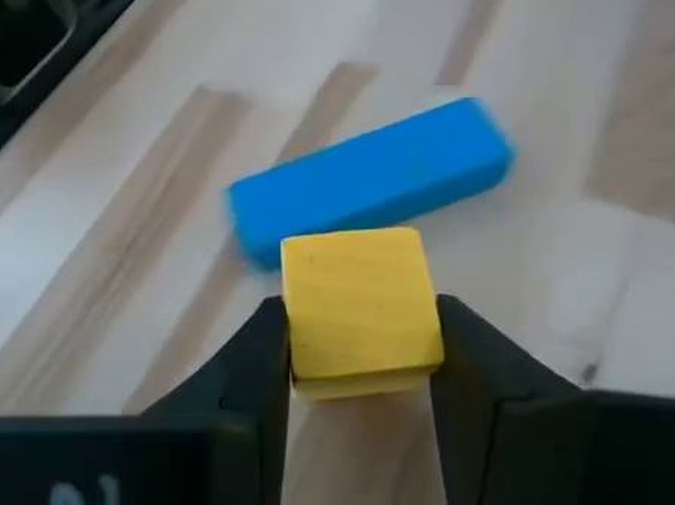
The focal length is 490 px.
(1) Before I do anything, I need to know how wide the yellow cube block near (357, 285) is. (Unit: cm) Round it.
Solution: About 3 centimetres.
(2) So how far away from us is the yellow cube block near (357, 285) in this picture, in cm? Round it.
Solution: About 10 centimetres.
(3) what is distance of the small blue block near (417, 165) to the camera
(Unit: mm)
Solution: About 129 millimetres.
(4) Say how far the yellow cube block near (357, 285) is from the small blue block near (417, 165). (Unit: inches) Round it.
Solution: About 2 inches.
